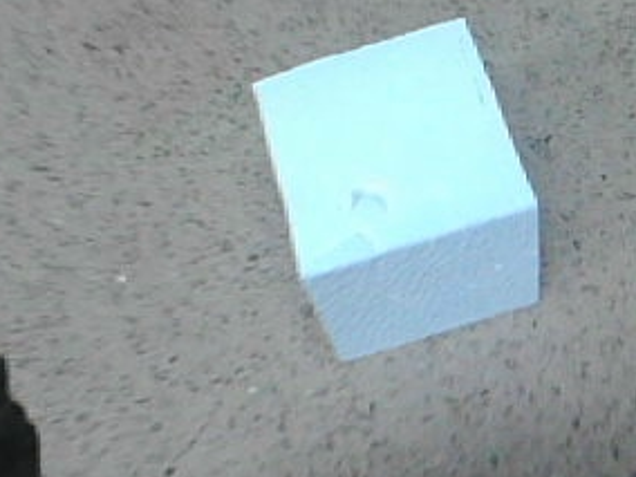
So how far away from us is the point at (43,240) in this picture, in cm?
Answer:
35.0 cm
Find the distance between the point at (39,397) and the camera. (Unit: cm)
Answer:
32.6 cm
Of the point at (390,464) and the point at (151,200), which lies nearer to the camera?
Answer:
The point at (390,464)
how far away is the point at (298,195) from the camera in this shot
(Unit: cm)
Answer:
27.2 cm
